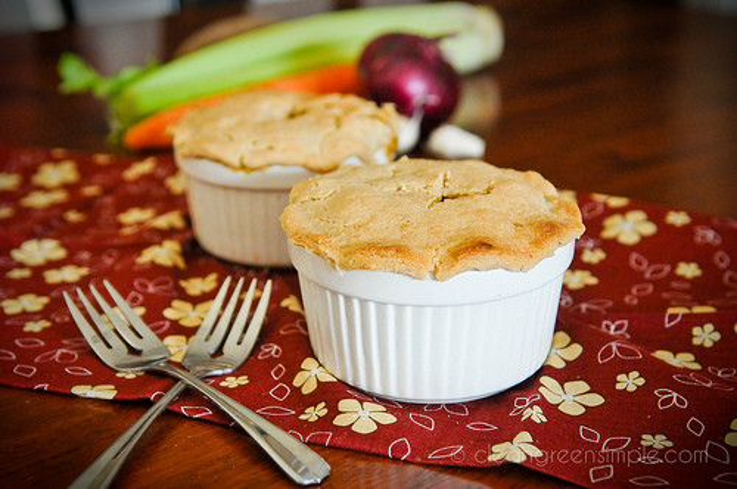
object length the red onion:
60 millimetres
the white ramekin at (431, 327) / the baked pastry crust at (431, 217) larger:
the baked pastry crust
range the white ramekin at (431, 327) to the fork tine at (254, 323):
85 millimetres
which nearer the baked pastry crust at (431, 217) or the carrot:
the baked pastry crust
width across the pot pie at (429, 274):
94 millimetres
